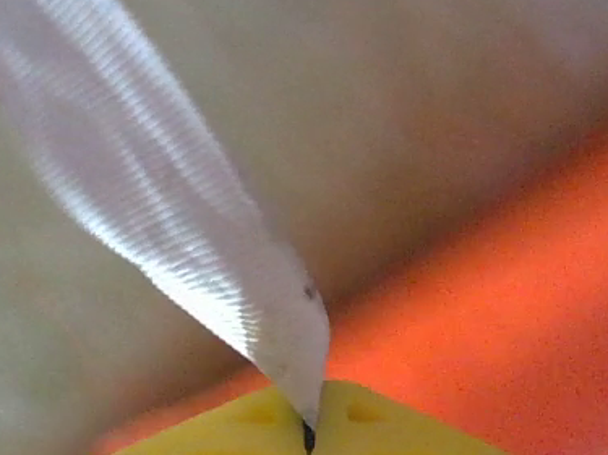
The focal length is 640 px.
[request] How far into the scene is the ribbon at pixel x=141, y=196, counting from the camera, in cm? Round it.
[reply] 17 cm
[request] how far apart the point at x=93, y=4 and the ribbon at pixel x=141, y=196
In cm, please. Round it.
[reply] 5 cm
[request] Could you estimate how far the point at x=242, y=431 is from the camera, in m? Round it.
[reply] 0.08 m
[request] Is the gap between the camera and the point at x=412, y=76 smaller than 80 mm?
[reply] No
